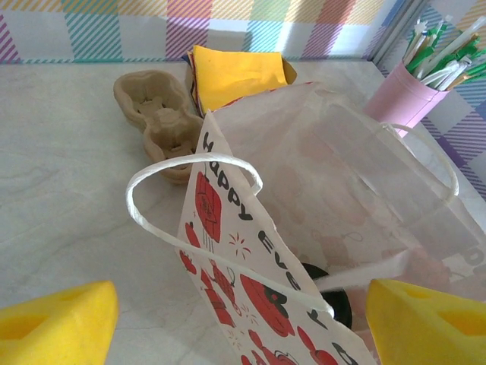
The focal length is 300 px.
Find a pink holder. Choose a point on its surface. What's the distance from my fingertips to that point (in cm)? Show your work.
Where the fingertips would meet: pixel (241, 296), depth ≈ 9.3 cm
Pink holder: pixel (402, 100), depth ≈ 54.2 cm
Ahead = object depth - fingertip depth = 54.2 - 9.3 = 44.9 cm
Right of the fingertips ≈ 30.0 cm
Down from the fingertips ≈ -18.7 cm
Straight-line distance = √(ahead² + right² + down²) = √(44.9² + 30.0² + (-18.7)²) = 57.1 cm
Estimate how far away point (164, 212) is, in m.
0.43
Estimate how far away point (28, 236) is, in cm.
37.2
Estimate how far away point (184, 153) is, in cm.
47.8
